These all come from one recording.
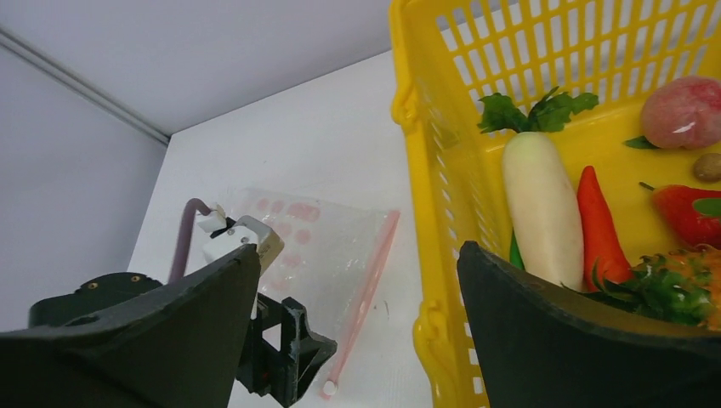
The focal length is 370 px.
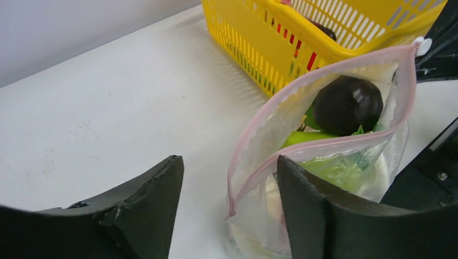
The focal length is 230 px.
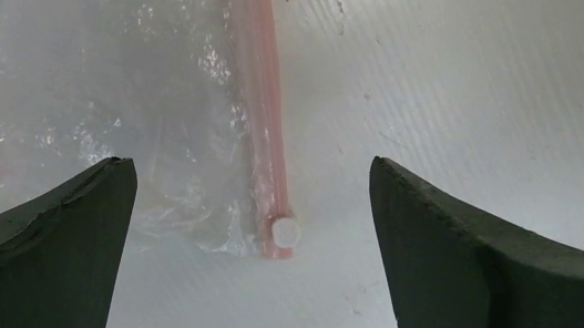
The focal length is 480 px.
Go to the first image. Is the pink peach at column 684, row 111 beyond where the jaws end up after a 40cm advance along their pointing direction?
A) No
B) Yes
A) No
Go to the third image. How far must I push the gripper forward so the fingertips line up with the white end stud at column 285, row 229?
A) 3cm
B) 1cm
A) 3cm
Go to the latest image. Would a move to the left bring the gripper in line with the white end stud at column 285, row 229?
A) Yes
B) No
B) No
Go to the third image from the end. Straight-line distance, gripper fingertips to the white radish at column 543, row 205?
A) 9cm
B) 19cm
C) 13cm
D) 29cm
D) 29cm
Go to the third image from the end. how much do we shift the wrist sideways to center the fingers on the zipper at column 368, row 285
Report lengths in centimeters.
Right by 1cm.
